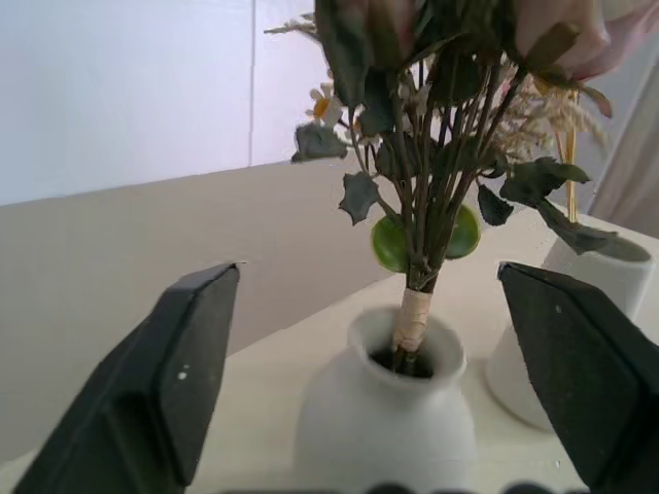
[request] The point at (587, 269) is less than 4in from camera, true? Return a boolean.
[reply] False
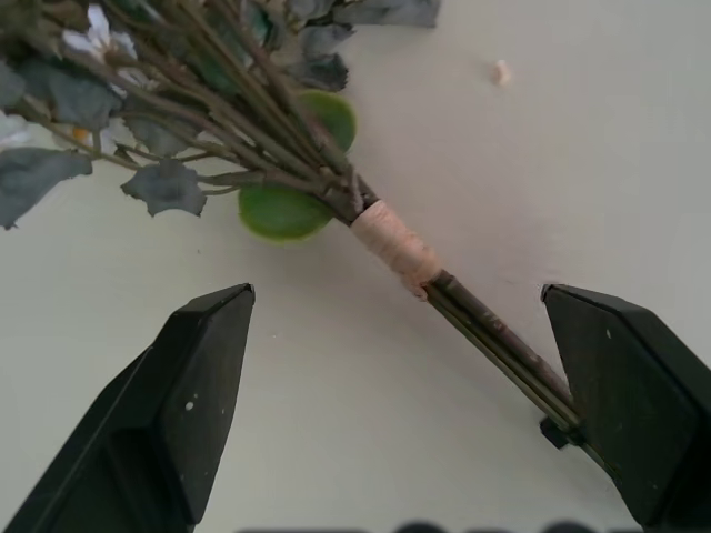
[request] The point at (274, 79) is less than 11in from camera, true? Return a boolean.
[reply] True
